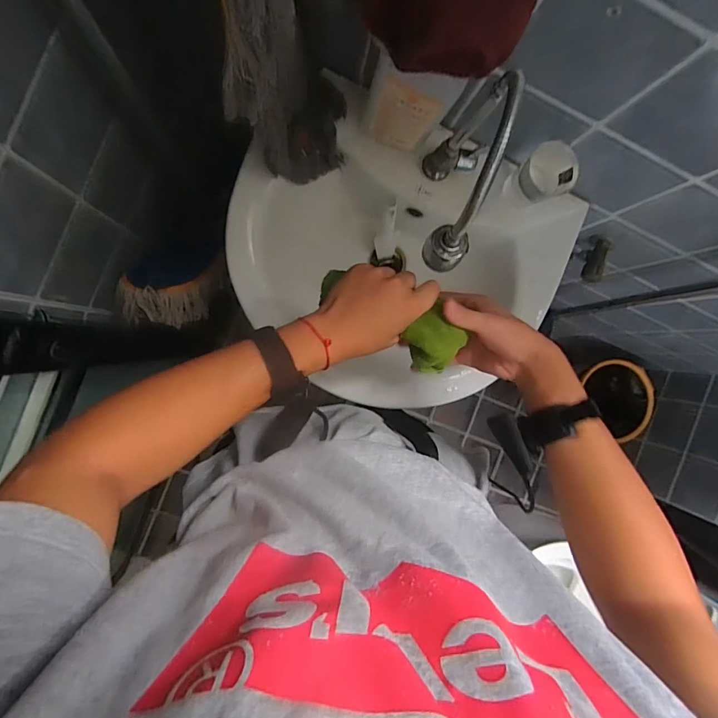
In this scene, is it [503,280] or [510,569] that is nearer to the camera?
[510,569]

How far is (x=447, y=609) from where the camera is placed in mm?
228

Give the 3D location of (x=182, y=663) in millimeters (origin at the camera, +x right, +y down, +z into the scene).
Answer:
(-76, 132, 187)

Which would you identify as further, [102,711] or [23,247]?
[23,247]

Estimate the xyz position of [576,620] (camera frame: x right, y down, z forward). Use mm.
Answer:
(127, 153, 252)

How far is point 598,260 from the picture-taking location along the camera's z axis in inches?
30.66

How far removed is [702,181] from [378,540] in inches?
24.75

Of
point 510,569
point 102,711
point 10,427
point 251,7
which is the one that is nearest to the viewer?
point 102,711

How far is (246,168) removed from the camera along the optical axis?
630 mm

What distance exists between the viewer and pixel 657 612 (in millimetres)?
355

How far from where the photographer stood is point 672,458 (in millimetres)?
1270

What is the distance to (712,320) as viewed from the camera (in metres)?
0.932

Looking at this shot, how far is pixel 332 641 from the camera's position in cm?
19.0

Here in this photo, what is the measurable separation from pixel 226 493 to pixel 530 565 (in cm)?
24.8

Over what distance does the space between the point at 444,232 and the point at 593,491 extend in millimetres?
311

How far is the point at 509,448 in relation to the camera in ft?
1.554

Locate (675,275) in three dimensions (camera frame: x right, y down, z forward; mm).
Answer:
(572, -150, 779)

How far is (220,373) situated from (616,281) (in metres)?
0.861

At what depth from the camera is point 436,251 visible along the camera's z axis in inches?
20.18

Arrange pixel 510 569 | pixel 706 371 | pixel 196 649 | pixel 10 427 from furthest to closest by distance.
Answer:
pixel 706 371, pixel 10 427, pixel 510 569, pixel 196 649

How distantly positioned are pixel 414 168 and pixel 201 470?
513 millimetres

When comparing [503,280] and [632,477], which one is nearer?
[632,477]

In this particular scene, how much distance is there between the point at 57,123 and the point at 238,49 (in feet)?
0.867
